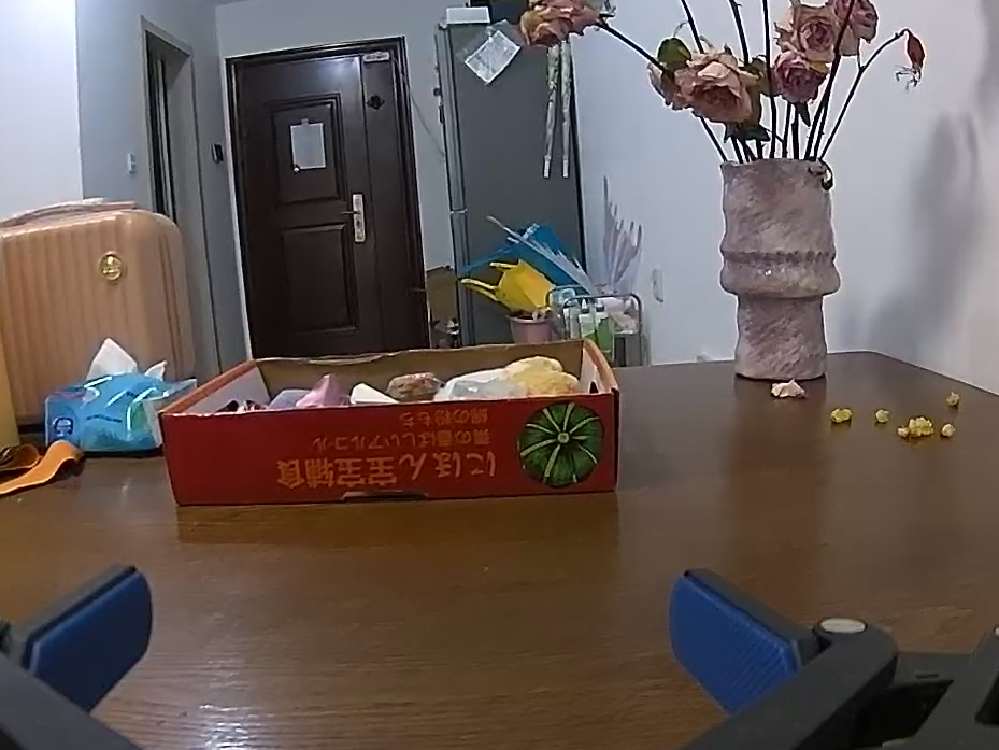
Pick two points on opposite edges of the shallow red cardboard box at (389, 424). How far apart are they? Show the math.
True span ≈ 32.2 cm
Edge pixels: (162, 433), (619, 416)
Span in the image = √((619 − 162)² + (433 − 416)²) = 457 px
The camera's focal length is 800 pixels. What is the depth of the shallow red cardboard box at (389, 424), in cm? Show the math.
Distance = focal length × true span ÷ span in the image = 800 × 32.2 ÷ 457 = 56.4 cm
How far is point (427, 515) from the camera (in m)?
0.520
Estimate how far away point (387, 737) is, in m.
0.289
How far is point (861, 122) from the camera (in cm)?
90.4
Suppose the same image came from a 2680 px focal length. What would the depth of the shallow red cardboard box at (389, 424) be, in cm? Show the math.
Distance = focal length × true span ÷ span in the image = 2680 × 32.2 ÷ 457 = 188.8 cm
